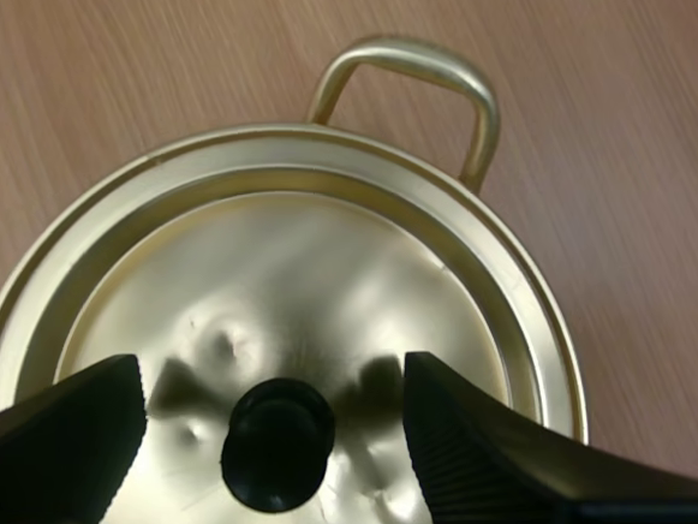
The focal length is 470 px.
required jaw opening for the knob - 1 in
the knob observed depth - 4 in
